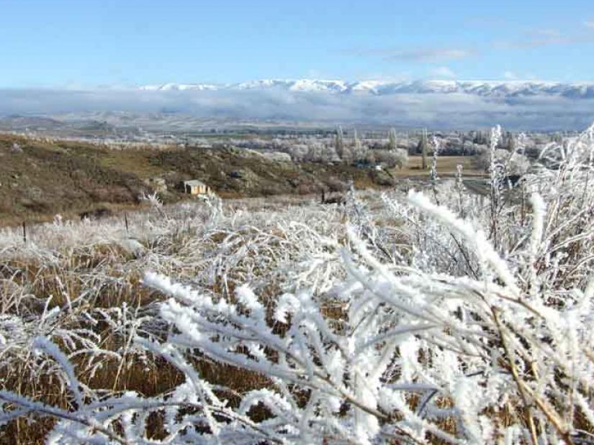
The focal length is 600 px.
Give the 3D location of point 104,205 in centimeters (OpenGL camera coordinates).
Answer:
(-979, 88, -3059)

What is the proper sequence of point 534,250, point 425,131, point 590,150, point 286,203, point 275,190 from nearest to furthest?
point 534,250 → point 590,150 → point 425,131 → point 286,203 → point 275,190

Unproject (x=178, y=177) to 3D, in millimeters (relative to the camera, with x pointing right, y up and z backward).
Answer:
(-8390, 3175, -42713)

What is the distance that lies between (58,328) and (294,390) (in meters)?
1.17

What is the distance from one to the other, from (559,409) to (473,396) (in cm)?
65

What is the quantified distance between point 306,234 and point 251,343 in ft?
8.51

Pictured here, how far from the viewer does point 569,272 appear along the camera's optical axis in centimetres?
275

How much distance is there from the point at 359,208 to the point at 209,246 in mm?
2875

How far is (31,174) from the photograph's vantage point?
119ft

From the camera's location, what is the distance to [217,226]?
5.90m

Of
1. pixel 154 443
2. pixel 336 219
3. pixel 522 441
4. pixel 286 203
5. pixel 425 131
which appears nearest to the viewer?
pixel 154 443

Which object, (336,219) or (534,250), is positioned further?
(336,219)

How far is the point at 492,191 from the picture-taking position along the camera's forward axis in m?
3.37

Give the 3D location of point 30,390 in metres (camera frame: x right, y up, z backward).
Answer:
(-1.23, -0.77, -2.78)

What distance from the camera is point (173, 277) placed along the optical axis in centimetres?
482

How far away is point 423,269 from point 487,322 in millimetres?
1767

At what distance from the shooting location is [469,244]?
855 millimetres

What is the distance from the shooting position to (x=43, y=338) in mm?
1105

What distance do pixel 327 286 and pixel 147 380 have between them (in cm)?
106

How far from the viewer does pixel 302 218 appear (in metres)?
8.09

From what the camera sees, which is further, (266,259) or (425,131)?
(266,259)

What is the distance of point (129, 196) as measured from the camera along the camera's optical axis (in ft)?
117

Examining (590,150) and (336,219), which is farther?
(336,219)
